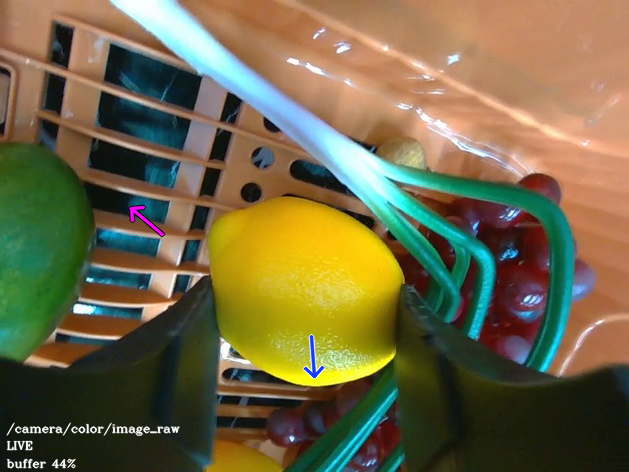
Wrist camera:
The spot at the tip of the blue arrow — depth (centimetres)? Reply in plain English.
The depth at the spot at the tip of the blue arrow is 12.2 cm.

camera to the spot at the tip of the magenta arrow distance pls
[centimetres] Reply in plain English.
Judging by eye, the spot at the tip of the magenta arrow is 15.6 cm from the camera.

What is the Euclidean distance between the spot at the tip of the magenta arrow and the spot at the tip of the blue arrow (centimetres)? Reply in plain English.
The Euclidean distance from the spot at the tip of the magenta arrow to the spot at the tip of the blue arrow measures 10.0 cm.

